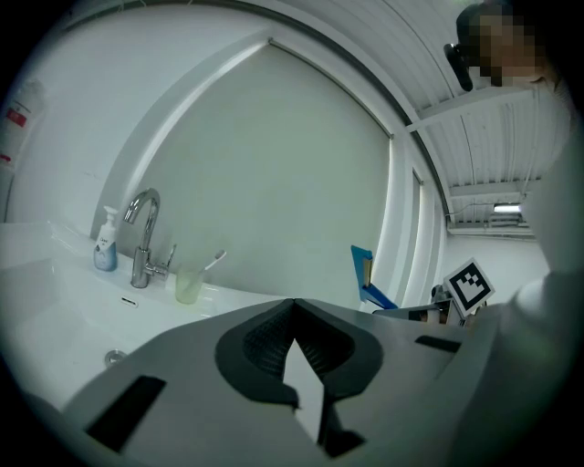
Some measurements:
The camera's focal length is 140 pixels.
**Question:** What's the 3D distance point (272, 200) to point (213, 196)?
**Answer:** 0.252 m.

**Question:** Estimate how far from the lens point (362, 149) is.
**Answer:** 0.913 m.

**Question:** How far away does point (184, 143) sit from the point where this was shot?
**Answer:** 0.428 m.

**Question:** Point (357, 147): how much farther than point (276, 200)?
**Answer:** 0.267 m.

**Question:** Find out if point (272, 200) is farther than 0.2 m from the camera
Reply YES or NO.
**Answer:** YES.

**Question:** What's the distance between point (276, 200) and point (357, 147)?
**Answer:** 0.799 m.

